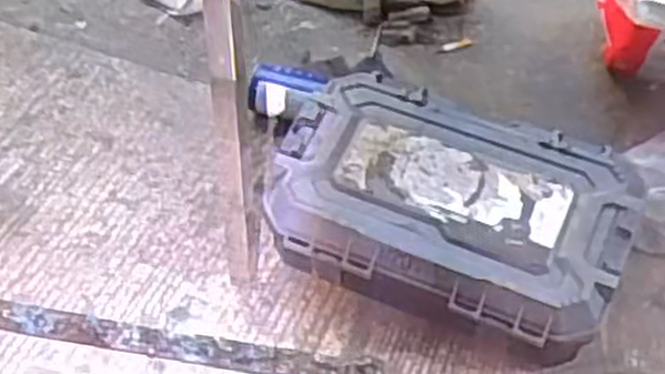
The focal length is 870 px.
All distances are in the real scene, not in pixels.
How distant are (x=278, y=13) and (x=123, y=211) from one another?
1.345 ft

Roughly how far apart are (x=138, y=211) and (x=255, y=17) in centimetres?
39.0

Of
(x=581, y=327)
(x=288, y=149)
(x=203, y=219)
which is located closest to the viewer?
(x=581, y=327)

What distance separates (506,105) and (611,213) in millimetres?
329

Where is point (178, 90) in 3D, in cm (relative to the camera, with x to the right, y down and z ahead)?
(-21.0, -13.1, 118.5)

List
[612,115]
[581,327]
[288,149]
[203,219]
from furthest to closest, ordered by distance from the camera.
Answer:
[612,115] > [203,219] > [288,149] > [581,327]

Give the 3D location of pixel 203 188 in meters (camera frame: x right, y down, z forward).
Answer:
(-0.157, 0.001, 1.066)

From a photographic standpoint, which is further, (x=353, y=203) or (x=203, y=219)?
(x=203, y=219)

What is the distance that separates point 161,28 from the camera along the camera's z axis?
49.73 inches

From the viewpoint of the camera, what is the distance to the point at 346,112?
3.125 feet

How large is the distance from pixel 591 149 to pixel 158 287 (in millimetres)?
492

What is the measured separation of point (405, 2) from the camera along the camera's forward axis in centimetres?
119.4

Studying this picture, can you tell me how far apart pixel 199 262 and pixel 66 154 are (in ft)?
0.805

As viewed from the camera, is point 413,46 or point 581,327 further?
point 413,46

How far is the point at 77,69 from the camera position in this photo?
1205 millimetres

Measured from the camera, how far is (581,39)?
1234 mm

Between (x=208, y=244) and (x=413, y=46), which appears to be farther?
(x=413, y=46)

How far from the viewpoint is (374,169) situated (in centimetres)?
90.5

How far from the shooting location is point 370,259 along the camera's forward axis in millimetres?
884

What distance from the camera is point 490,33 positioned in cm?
122.7

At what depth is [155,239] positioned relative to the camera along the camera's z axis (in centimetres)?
101.1

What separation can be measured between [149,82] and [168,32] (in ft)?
0.351

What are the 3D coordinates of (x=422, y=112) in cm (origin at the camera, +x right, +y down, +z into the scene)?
(9.8, -8.1, 94.3)
